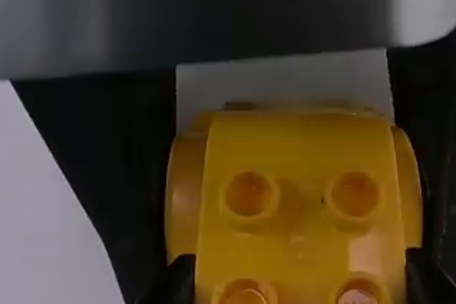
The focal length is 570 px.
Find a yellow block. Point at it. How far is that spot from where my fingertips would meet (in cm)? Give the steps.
Where the fingertips would meet: at (304, 284), depth ≈ 9.5 cm
Yellow block: at (296, 207), depth ≈ 9.2 cm
Ahead = object depth - fingertip depth = 9.2 - 9.5 = -0.3 cm
Right of the fingertips ≈ -0.1 cm
Down from the fingertips ≈ -1.4 cm
Total distance = √(ahead² + right² + down²) = √((-0.3)² + (-0.1)² + (-1.4)²) = 1.4 cm
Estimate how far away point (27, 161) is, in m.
0.156
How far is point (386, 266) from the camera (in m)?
0.087
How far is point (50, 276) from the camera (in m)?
0.140
